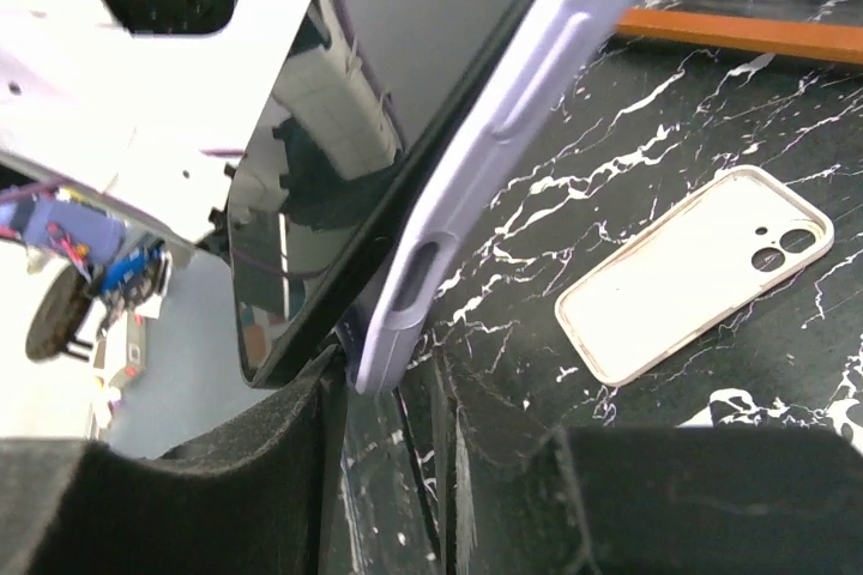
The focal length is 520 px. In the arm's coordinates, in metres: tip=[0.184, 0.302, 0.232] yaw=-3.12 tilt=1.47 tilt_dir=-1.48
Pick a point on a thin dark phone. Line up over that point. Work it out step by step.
Thin dark phone: at (391, 59)
Spot straight below the gripper: (388, 354)
Error right in the picture: about 0.054 m
Error up in the picture: about 0.012 m
Picture right, in the arm's axes = (cos(yaw), sin(yaw)) = (cos(-3.12), sin(-3.12)) = (-1.000, -0.022)
Picture up, in the arm's axes = (-sin(yaw), cos(yaw)) = (0.022, -1.000)
Move = error right * picture right + error up * picture up = 0.054 * (-1.000, -0.022) + 0.012 * (0.022, -1.000) = (-0.054, -0.013) m
New position = tip + move = (0.184, 0.302) + (-0.054, -0.013) = (0.130, 0.289) m
Length of the move = sqrt((-0.054)^2 + (-0.013)^2) = 0.056 m
Lined up already (within 0.02 m)? 0.056 >= 0.02, so no
